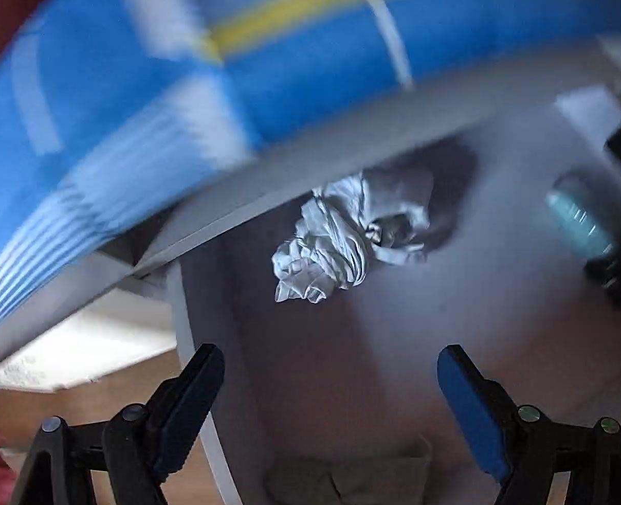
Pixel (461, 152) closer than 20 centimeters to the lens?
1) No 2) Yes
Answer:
1
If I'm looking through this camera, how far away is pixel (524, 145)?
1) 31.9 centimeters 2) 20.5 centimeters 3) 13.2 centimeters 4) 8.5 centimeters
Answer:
1
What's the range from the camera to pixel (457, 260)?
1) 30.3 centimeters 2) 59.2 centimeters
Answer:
1
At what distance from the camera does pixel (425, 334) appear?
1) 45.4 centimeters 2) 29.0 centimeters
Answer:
2
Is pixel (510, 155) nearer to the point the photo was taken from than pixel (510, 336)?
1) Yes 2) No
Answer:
2
